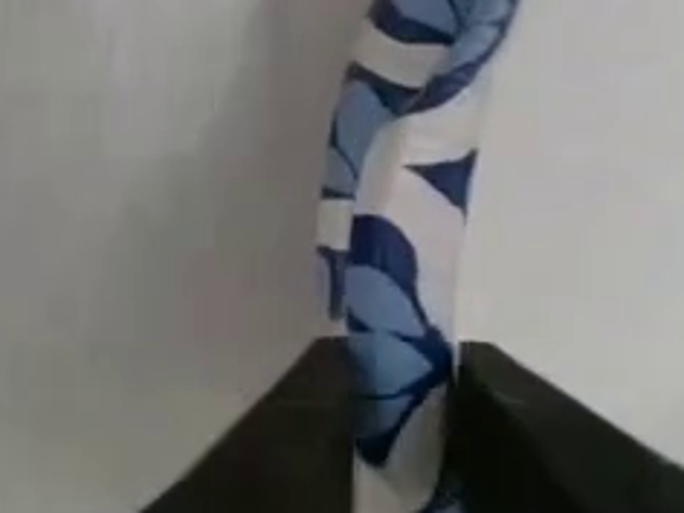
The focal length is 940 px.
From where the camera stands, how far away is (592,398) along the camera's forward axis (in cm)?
17.2

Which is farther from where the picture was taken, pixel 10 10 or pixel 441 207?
pixel 10 10

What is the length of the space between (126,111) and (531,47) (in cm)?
7.0

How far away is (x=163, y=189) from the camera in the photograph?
0.528ft

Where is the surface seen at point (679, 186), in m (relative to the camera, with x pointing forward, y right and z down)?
(0.174, 0.062, -0.013)

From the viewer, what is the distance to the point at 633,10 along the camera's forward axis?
0.164 m

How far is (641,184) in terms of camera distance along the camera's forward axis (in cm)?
17.1

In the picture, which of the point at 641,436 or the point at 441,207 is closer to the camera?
the point at 441,207

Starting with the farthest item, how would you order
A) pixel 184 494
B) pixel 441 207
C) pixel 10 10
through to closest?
pixel 10 10 > pixel 441 207 > pixel 184 494

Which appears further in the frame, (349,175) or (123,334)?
(123,334)

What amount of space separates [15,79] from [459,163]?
0.290ft

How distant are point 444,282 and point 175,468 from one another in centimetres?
8.4

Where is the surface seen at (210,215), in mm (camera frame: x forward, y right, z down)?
(164, -23, -7)

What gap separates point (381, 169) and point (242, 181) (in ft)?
0.239

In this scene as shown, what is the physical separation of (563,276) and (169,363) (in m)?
0.071

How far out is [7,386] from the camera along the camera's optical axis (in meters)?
0.154

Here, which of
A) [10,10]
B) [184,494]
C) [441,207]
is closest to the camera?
[184,494]

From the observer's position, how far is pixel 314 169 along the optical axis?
0.555 feet

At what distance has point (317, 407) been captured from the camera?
8.5 centimetres

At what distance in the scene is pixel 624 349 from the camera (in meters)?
0.174

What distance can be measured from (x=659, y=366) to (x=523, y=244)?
0.037 m

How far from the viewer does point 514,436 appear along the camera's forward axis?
79 millimetres

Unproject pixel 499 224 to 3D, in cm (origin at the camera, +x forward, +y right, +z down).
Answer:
(16.3, 2.7, -0.6)
